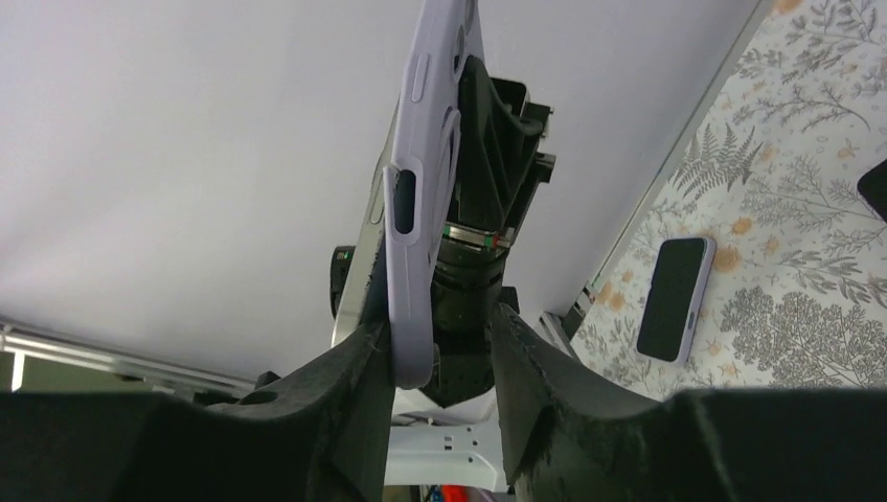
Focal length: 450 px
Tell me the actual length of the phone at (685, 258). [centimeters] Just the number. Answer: 14.6
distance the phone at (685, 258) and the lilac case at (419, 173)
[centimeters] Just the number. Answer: 48.3
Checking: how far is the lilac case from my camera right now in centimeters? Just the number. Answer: 13.2
